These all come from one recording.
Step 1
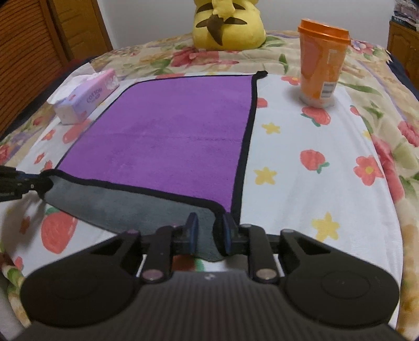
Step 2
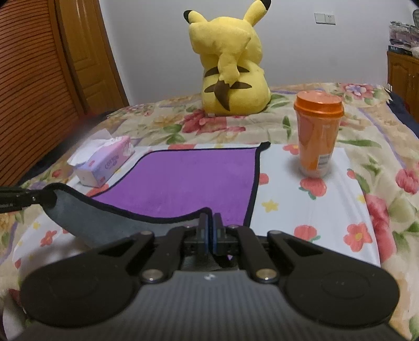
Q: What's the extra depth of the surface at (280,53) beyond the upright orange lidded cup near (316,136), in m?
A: Approx. 0.964m.
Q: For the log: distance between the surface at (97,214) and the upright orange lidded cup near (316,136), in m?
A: Approx. 0.307m.
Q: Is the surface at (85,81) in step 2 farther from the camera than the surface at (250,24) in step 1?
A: Yes.
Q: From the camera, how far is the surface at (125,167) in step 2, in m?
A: Approx. 0.446m.
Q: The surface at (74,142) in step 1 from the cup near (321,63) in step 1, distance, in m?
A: Approx. 0.410m.
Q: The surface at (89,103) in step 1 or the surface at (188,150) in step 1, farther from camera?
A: The surface at (89,103) in step 1.
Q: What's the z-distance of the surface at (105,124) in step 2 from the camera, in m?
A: Approx. 0.792m.
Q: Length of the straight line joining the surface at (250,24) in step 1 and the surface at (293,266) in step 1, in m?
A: Approx. 0.609m.
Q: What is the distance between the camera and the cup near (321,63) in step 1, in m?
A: Approx. 0.200m.
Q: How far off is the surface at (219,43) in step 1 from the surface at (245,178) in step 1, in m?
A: Approx. 0.469m.
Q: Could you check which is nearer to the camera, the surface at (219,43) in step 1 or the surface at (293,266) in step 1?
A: The surface at (293,266) in step 1.
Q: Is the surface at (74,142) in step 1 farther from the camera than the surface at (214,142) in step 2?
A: No.
